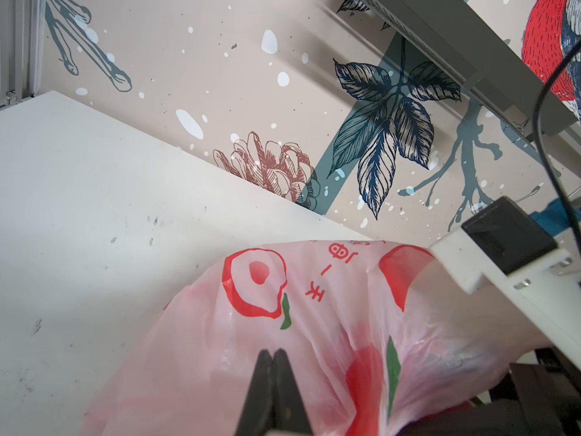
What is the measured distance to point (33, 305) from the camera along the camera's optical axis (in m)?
0.201

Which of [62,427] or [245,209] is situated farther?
[245,209]

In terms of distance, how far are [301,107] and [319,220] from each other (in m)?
0.240

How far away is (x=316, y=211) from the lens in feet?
2.165

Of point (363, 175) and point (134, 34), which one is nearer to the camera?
point (134, 34)

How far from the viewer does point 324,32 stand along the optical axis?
1.506ft

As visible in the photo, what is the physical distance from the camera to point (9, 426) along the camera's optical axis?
152 millimetres

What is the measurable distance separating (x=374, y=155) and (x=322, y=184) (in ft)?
0.425

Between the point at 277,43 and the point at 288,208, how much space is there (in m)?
0.296

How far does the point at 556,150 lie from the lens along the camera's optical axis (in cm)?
64.9

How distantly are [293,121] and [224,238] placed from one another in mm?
280

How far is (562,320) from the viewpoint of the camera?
126mm

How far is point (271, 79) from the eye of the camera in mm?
484

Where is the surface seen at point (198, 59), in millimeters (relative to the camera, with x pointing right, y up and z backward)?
(-165, 265, -444)

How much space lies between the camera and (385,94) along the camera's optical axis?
537 mm

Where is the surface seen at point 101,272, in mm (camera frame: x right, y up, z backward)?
(-194, -52, -251)

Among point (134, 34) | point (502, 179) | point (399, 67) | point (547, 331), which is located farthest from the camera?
point (502, 179)

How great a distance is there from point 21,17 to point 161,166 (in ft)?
0.922

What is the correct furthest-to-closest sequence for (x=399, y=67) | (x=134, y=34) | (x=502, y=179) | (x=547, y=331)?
(x=502, y=179) → (x=399, y=67) → (x=134, y=34) → (x=547, y=331)

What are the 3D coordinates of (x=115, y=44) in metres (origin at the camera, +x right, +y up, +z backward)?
(-0.297, 0.274, -0.410)

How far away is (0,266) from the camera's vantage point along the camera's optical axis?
0.673ft

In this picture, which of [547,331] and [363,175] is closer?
[547,331]
